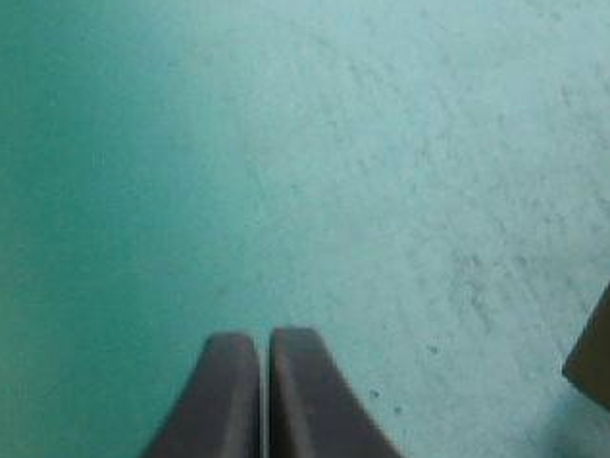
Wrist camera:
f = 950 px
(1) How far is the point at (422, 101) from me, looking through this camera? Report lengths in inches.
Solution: 17.3 in
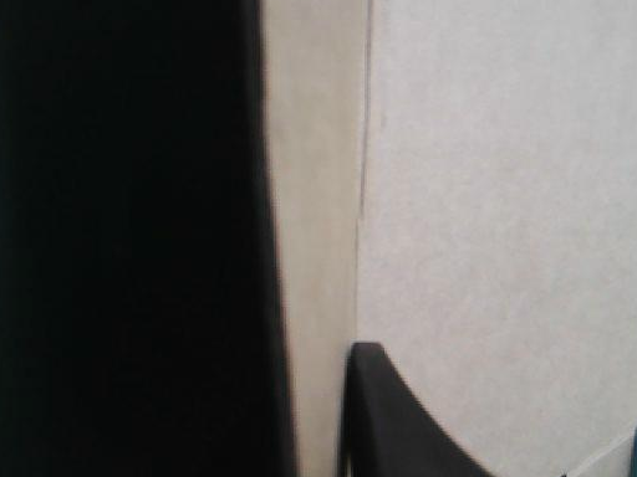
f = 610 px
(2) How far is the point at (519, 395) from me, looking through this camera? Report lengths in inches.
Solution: 8.5 in
